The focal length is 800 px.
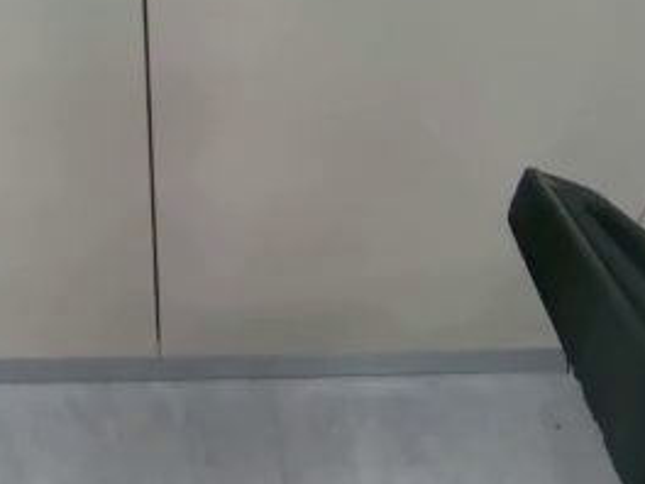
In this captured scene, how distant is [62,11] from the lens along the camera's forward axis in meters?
0.491

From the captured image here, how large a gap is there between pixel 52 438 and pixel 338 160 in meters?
0.420

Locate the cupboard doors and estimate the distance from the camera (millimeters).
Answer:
(145,57), 528 millimeters

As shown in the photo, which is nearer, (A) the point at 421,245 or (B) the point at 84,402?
(A) the point at 421,245

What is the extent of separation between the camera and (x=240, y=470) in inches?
31.21

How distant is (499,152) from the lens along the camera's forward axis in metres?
0.638

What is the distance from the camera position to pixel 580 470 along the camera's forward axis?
857 mm

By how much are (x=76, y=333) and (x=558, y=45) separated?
0.462 metres

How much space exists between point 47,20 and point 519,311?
19.58 inches

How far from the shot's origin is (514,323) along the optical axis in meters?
0.788

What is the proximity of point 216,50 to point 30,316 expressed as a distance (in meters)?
0.317

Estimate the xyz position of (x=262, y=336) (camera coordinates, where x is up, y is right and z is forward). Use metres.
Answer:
(-0.088, -0.060, 0.754)

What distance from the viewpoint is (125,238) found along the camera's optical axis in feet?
2.098

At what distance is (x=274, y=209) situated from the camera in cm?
64.1

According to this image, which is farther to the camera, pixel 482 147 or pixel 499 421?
pixel 499 421

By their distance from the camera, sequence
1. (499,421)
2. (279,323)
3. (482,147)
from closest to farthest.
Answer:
(482,147)
(279,323)
(499,421)

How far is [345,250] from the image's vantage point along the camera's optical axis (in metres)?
0.688

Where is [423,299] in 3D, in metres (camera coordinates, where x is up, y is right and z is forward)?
(-0.051, 0.085, 0.749)
